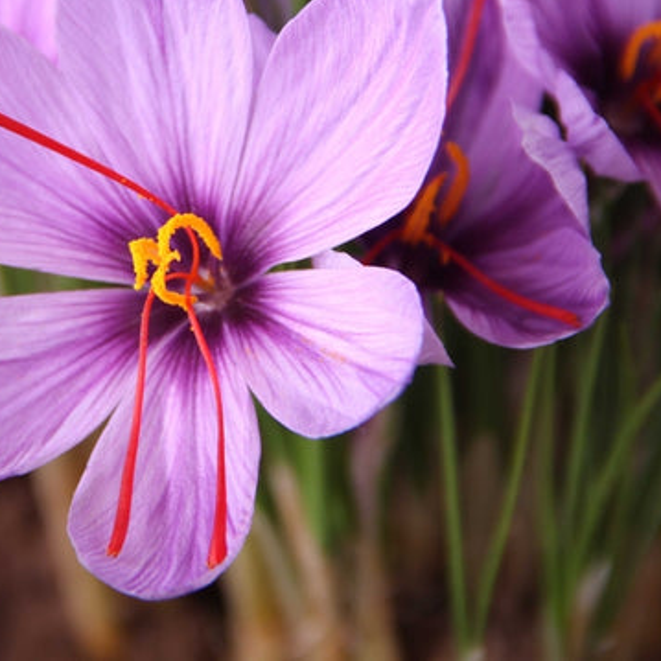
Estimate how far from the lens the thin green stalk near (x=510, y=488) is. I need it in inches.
about 6.9 in
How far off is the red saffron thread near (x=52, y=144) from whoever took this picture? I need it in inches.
about 5.8 in
